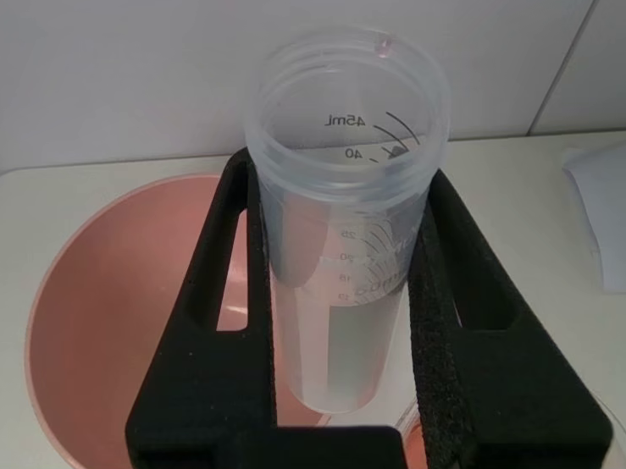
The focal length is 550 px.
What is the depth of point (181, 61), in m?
0.305
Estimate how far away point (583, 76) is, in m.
0.333
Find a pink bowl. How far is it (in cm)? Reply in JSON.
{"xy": [111, 284], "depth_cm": 29.1}
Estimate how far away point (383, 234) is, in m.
0.101
